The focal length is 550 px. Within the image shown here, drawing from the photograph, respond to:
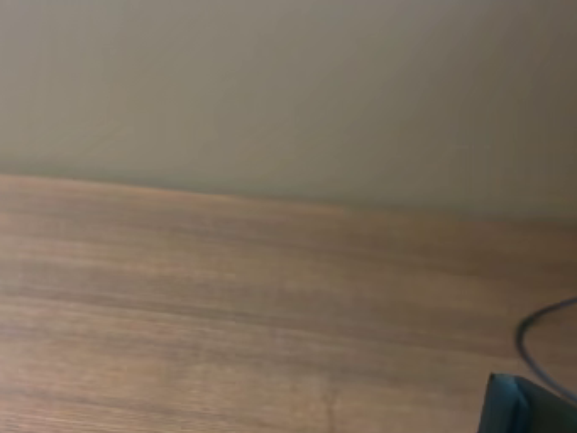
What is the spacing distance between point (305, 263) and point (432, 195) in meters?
0.221

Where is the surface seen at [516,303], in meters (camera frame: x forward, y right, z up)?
(0.509, 0.200, -0.076)

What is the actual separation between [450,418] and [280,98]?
36.9cm

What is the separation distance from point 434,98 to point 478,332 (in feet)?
0.887

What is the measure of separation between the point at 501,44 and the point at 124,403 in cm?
51.1

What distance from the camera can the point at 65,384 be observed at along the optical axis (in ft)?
1.129

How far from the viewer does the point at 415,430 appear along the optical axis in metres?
0.357

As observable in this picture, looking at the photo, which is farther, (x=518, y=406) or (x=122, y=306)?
(x=122, y=306)

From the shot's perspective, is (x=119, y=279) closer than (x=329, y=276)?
Yes

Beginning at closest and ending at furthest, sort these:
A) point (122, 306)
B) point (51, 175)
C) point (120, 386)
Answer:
point (120, 386), point (122, 306), point (51, 175)

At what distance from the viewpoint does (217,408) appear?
1.140 ft

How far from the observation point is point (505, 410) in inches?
3.78

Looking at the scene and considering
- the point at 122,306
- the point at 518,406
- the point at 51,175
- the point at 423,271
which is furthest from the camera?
the point at 51,175

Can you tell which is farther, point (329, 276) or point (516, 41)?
point (516, 41)

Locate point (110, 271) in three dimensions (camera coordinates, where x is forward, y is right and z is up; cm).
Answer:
(46.5, -15.5, -4.8)

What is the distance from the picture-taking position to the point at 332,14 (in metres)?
0.572

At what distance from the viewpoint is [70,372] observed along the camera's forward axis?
0.354 metres

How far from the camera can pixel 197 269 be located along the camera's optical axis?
0.488m

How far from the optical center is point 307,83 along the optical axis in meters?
0.601

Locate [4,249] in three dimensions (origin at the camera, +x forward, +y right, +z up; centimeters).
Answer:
(47.1, -25.6, -3.0)

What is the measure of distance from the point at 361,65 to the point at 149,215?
0.277 metres

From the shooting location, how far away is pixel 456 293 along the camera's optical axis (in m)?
0.513

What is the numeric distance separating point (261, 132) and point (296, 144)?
4.3 centimetres
